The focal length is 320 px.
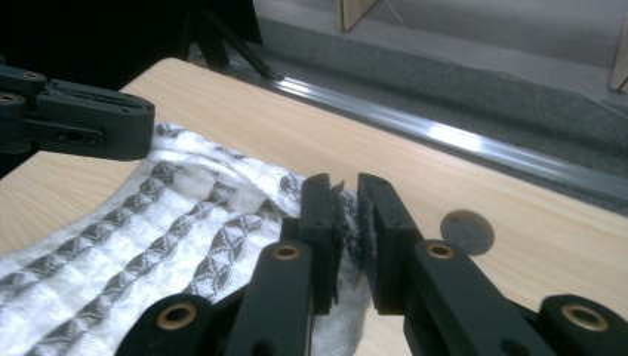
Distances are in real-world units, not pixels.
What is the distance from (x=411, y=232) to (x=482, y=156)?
118.3 centimetres

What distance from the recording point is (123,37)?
116.3 centimetres

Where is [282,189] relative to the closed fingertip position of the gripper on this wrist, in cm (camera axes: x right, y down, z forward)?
(-2.1, -0.2, 0.8)

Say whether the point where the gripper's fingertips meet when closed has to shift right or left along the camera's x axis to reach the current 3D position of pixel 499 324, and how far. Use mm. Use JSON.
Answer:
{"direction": "right", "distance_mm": 20}

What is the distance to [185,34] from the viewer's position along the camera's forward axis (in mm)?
1352

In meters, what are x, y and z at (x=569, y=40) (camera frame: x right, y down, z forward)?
(1.095, -0.586, 1.367)

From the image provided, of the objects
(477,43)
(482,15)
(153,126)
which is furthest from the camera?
(482,15)

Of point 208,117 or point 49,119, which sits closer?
point 49,119

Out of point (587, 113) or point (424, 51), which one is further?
point (424, 51)

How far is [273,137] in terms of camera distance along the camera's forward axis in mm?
420

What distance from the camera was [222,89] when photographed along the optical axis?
1.614ft

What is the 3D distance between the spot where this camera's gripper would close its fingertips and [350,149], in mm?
286

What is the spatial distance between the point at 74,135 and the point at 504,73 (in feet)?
4.988

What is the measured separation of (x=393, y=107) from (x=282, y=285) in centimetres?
130.9

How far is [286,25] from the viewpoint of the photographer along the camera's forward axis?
1727 millimetres

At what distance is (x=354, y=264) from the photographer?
93mm

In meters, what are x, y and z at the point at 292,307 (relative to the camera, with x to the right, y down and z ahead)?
(-0.003, 0.021, 0.053)

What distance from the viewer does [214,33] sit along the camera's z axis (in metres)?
1.413

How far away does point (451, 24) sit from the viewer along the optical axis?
154.0 cm

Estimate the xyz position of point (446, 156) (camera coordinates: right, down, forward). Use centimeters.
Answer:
(15.2, -2.4, 36.8)

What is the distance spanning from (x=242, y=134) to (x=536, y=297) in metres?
0.363

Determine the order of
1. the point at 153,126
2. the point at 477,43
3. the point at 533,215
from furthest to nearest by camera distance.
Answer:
the point at 477,43 > the point at 533,215 > the point at 153,126

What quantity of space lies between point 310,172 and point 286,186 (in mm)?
258

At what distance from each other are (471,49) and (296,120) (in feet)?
4.311

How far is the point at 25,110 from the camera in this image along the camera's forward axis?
123 millimetres

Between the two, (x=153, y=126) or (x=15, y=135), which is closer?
(x=15, y=135)

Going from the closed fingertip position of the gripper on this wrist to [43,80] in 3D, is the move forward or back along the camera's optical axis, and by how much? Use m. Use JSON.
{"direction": "forward", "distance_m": 0.026}
